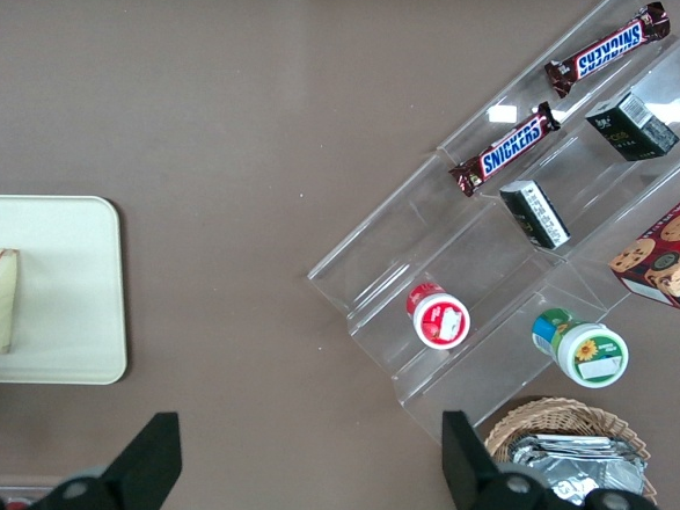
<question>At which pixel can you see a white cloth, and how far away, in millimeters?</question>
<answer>This photo doesn't show any white cloth.</answer>
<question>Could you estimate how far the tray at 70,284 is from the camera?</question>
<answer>615mm.</answer>
